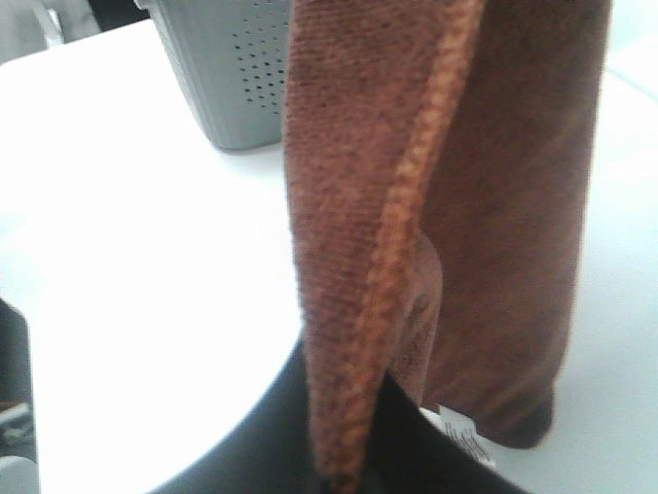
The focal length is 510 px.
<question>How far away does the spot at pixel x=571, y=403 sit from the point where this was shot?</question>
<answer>10.2 inches.</answer>
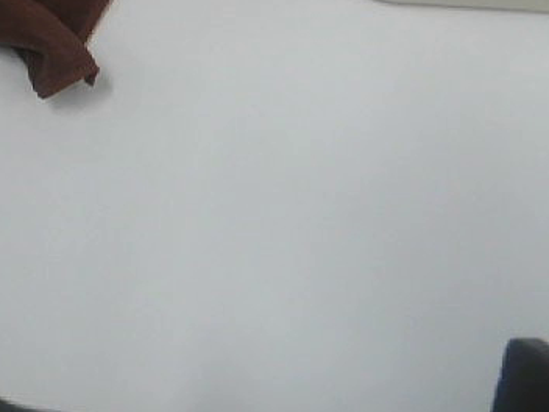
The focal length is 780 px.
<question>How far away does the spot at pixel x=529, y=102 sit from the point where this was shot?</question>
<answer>16.8 inches.</answer>
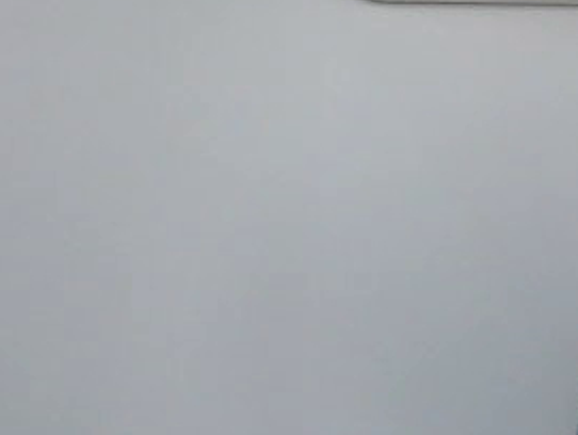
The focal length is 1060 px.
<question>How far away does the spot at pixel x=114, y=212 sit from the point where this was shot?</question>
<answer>15.6 inches.</answer>
